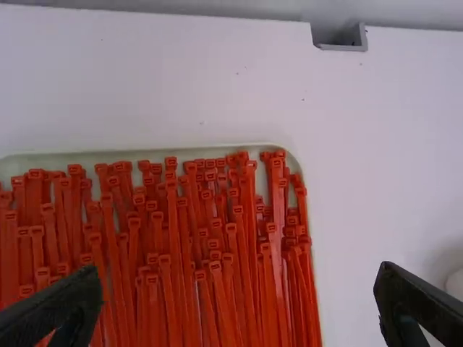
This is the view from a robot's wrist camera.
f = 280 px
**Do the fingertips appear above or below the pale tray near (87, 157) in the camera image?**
below

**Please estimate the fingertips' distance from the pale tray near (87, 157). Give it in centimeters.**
18.8

